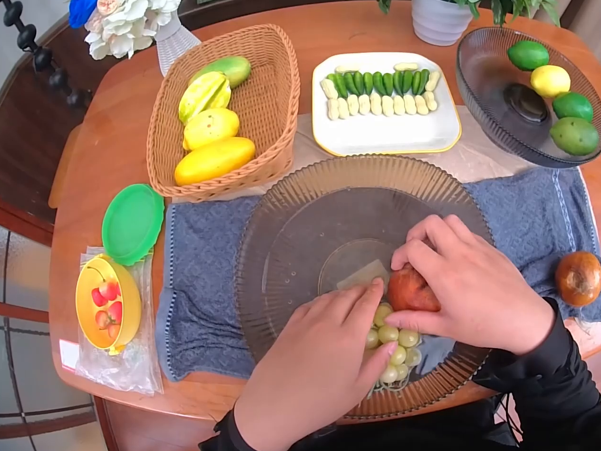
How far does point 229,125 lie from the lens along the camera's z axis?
0.38 meters

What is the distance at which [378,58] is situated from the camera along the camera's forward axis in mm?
400

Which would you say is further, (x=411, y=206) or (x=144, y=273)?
(x=144, y=273)

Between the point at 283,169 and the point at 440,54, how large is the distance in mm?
364

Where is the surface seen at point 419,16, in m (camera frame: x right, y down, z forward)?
(0.185, -0.376, 0.391)

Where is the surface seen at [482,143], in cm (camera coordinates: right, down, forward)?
(26.0, -12.4, 35.8)

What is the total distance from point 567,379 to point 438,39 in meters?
0.56

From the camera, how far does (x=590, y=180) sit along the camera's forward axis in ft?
0.99

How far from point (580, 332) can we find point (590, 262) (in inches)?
5.12

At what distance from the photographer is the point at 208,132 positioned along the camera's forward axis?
14.62 inches

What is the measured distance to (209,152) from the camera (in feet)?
1.13

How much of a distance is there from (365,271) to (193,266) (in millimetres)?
227

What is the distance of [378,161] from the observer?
0.979 feet

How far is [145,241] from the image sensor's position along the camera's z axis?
395mm

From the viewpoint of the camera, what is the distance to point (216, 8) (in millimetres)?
590

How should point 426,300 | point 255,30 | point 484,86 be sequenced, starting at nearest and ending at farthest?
point 426,300 < point 484,86 < point 255,30

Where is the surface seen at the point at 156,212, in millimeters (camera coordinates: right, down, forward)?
(-220, -19, 406)

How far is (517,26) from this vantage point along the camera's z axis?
1.431 ft

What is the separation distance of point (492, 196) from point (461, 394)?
26.8cm

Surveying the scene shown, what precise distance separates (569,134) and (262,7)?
732 millimetres

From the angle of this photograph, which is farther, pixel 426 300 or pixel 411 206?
pixel 411 206

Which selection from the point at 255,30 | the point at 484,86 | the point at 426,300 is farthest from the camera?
the point at 255,30
